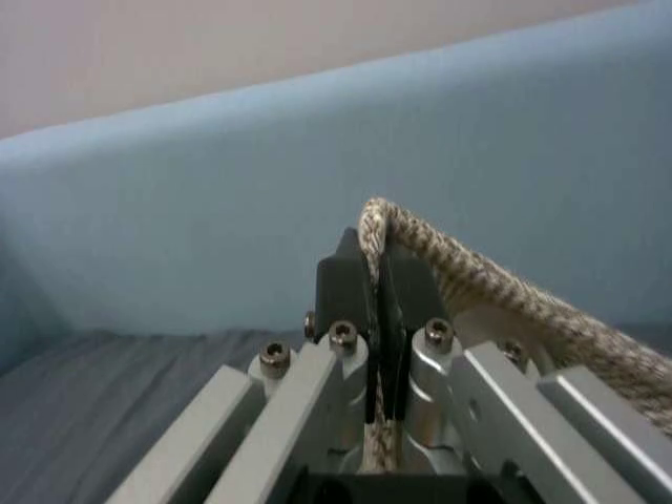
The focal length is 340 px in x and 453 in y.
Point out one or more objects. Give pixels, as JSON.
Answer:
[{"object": "knit hem", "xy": [494, 300]}]

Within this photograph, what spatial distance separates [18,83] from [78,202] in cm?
30.5

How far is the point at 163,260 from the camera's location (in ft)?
2.380

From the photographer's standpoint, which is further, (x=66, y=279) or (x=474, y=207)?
(x=66, y=279)

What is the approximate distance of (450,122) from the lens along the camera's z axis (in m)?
0.526

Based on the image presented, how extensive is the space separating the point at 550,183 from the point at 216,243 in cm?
60.2

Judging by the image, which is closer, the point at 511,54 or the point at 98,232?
the point at 511,54

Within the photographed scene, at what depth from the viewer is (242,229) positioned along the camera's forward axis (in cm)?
66.6

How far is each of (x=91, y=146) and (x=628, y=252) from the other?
0.973m

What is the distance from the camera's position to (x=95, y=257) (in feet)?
2.459

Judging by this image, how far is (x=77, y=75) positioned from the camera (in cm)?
76.3

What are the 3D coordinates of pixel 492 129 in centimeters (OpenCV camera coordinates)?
(24.7, -14.4, 52.0)

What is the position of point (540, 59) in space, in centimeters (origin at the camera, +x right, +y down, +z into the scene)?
(29.7, -20.9, 48.0)

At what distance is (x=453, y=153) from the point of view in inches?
21.40

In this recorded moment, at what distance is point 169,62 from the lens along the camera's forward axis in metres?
0.723

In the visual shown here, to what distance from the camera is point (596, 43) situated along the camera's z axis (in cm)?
46.2

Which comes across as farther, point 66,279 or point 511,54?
point 66,279

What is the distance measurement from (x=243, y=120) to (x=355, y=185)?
0.707 feet
